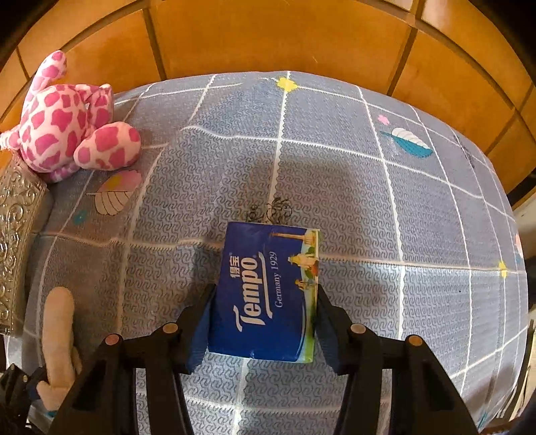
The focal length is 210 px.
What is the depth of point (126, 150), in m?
0.145
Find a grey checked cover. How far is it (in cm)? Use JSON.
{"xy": [410, 209], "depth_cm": 15.1}
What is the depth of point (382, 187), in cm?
15.8
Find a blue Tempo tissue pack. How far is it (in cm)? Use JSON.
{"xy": [263, 312], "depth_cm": 9.5}
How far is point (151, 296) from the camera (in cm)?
11.5
